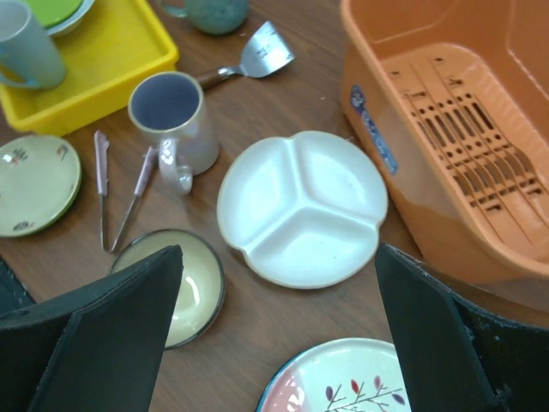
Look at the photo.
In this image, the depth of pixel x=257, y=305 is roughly 41 cm.
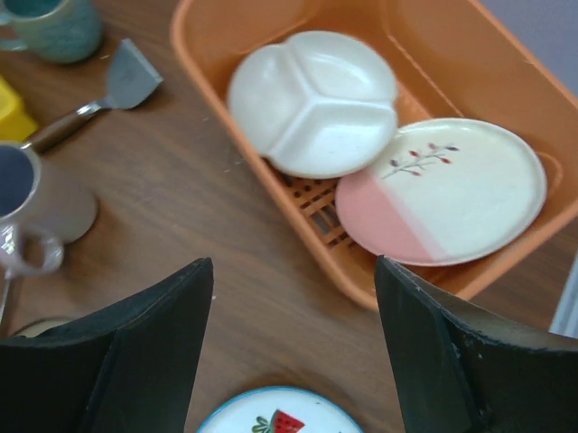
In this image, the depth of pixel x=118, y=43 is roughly 53 cm.
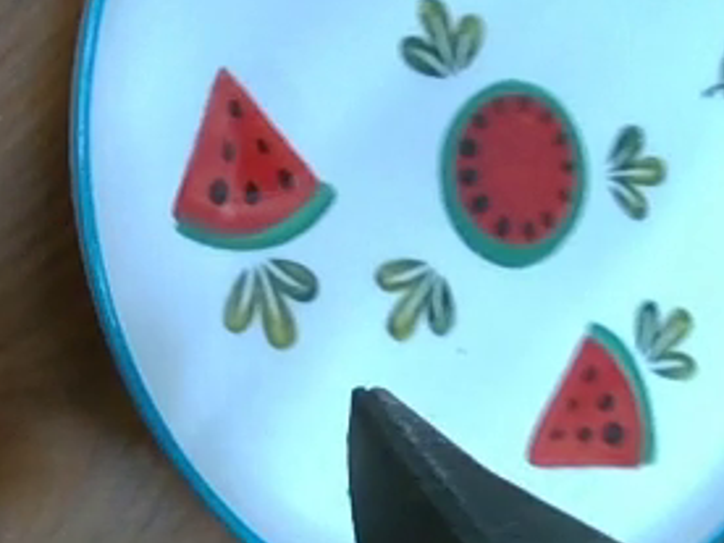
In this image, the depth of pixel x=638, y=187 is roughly 26 cm.
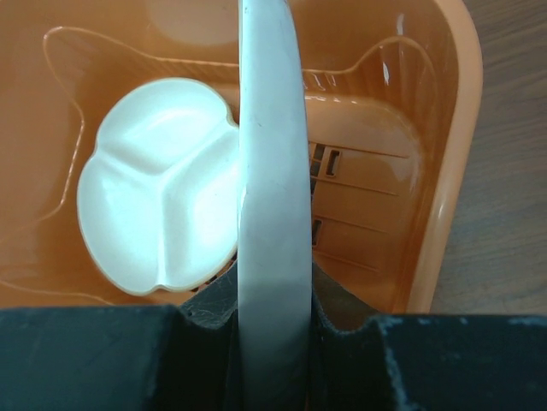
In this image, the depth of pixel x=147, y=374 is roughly 4 cm.
